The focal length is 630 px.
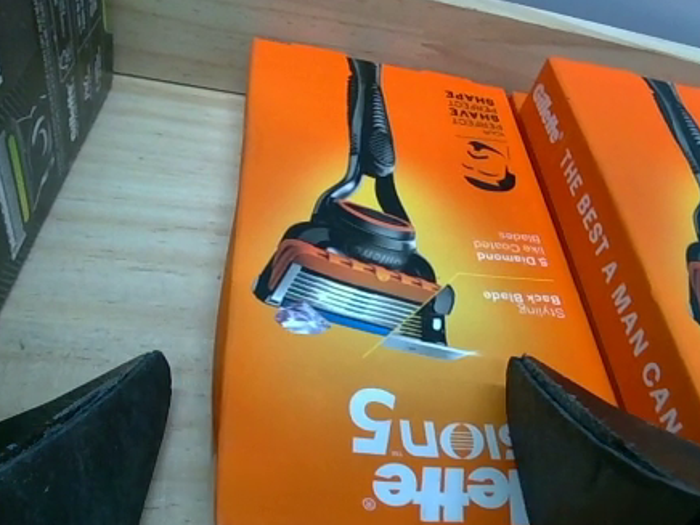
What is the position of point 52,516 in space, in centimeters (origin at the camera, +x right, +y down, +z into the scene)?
(-4.4, 3.8, 9.2)

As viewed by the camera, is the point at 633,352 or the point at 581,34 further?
the point at 581,34

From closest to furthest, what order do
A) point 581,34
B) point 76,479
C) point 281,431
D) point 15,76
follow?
point 76,479 < point 281,431 < point 15,76 < point 581,34

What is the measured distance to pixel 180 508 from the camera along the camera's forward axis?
0.458 ft

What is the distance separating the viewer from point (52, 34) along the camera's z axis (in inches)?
6.59

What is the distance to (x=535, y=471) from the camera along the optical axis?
0.122m

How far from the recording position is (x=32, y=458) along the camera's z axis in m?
0.087

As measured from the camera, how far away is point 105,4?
0.729ft

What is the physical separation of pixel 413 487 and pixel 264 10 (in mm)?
175

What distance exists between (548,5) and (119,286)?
0.206 metres

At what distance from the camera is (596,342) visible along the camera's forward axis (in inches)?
6.68

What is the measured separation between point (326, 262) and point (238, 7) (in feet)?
0.381

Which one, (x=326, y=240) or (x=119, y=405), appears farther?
(x=326, y=240)

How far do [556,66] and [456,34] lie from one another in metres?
0.040

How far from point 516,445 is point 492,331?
0.105 feet

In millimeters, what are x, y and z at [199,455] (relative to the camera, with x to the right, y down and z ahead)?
(-36, 46, 149)

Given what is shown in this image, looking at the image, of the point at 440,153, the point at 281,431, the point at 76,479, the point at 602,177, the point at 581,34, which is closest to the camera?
the point at 76,479

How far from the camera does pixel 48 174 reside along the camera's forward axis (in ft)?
0.595

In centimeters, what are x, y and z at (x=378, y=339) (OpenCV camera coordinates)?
(0.7, 1.8, 14.9)

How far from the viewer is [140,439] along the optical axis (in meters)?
0.129

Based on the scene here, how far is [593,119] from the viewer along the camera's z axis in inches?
8.05

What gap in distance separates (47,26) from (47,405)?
0.105 metres
